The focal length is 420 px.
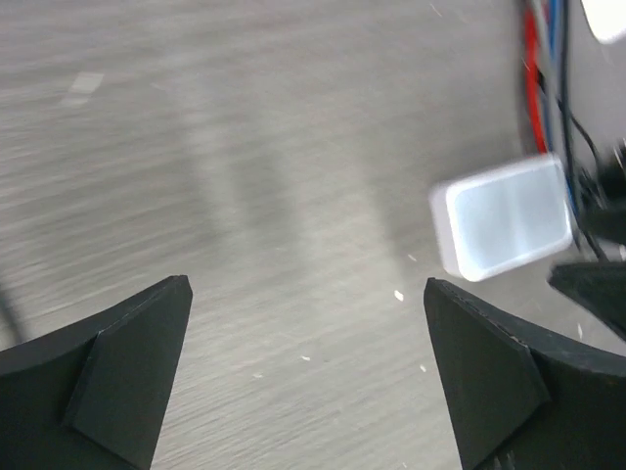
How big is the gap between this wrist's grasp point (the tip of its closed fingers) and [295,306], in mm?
137

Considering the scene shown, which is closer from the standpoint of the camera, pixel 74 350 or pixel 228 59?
pixel 74 350

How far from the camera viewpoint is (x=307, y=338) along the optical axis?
28.7cm

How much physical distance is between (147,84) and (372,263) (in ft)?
0.595

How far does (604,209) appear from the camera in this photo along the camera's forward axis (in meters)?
0.252

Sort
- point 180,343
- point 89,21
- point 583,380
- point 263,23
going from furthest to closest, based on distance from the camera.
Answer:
point 263,23, point 89,21, point 180,343, point 583,380

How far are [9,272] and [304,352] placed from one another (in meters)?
0.181

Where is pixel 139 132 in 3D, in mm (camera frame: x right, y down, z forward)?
(-100, -59, 241)

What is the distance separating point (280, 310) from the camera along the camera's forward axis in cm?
27.9

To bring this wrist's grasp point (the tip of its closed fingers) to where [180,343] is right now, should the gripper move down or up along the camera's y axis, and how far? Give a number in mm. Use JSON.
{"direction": "down", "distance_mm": 18}

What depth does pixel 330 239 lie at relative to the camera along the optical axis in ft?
0.935

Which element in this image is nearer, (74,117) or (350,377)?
(74,117)

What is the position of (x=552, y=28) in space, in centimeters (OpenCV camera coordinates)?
(18.6, -16.0, 32.6)

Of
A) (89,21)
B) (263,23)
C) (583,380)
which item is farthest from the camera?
(263,23)

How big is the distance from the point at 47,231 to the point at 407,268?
0.752ft

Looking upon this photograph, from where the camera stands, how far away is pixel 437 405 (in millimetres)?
328

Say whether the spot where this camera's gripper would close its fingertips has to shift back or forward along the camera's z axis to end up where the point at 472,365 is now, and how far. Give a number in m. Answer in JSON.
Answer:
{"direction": "back", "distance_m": 0.041}

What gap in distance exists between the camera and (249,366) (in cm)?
27.7

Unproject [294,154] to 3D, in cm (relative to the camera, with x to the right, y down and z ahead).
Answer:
(-1.2, -5.2, 27.2)

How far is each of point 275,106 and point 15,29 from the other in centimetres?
14.2

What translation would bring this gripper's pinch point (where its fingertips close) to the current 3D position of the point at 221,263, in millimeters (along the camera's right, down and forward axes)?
(-54, -1, 115)

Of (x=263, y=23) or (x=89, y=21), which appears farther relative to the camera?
(x=263, y=23)

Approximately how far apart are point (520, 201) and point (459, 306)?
22.1 cm

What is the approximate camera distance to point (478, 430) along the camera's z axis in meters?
0.104

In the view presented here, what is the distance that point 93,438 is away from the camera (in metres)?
0.086

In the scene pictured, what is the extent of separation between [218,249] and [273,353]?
0.079 m

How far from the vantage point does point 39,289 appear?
0.766ft
